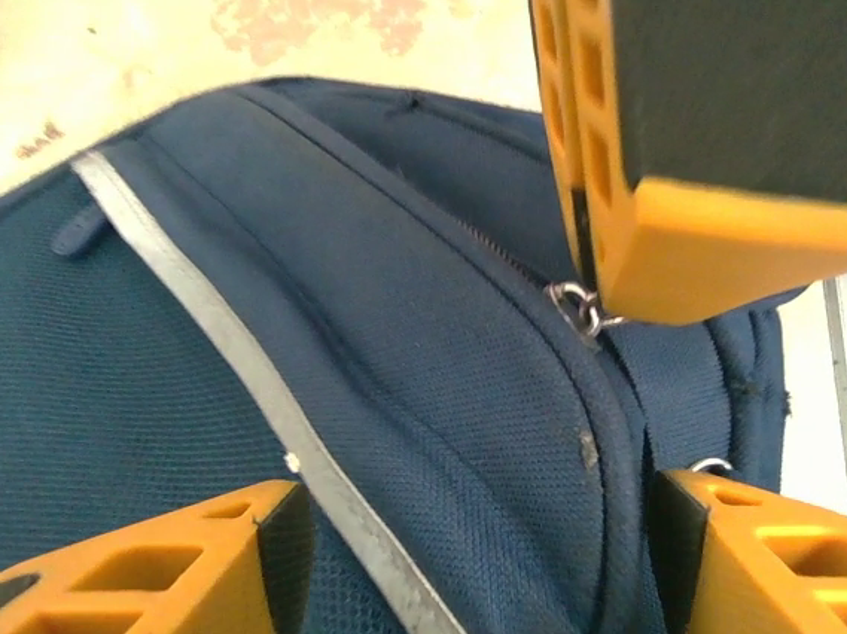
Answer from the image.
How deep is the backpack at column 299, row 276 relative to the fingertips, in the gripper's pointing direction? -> 0.061 metres.
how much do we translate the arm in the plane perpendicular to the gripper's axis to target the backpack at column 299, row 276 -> 0.045 metres left, 0.012 metres up.
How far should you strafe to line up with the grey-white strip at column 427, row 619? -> 0.009 metres left.
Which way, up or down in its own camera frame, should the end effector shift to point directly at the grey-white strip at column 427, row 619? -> Down.
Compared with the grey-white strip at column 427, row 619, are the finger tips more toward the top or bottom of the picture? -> Top.
